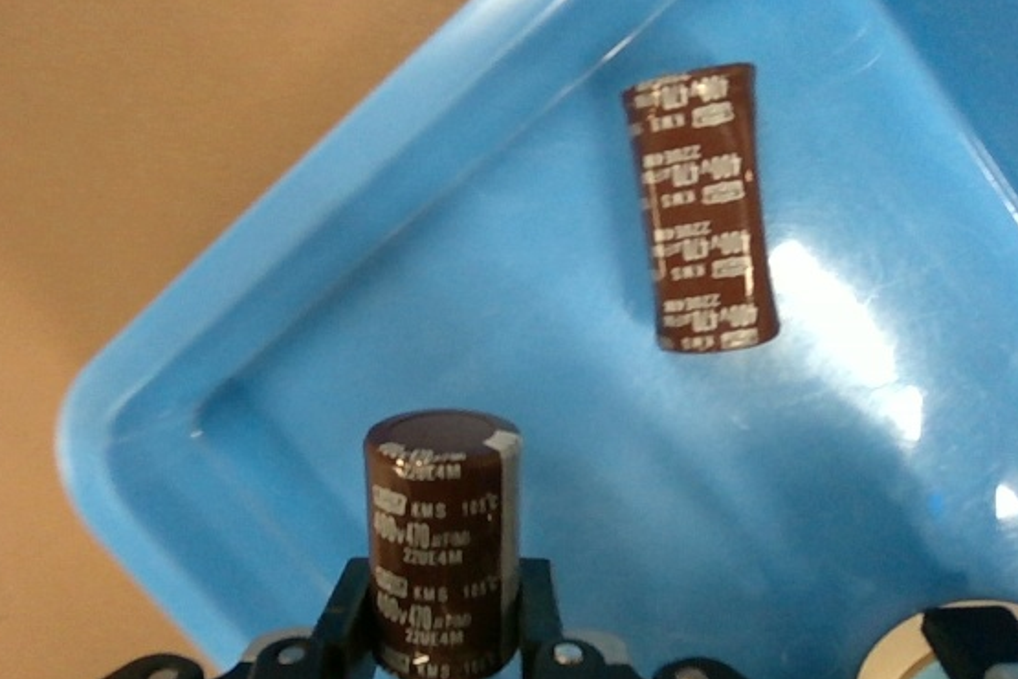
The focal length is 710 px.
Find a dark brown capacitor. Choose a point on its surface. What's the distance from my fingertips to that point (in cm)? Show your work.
Where the fingertips would meet: pixel (447, 625), depth ≈ 16.4 cm
Dark brown capacitor: pixel (442, 467), depth ≈ 11.8 cm
Forward = object depth − fingertip depth = 11.8 − 16.4 = -4.6 cm
Right of the fingertips ≈ 0.2 cm
Down from the fingertips ≈ -4.4 cm
Total distance = √(forward² + right² + down²) = √((-4.6)² + 0.2² + (-4.4)²) = 6.4 cm
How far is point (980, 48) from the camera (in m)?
0.151
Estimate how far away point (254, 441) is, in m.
0.213
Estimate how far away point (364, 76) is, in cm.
18.4
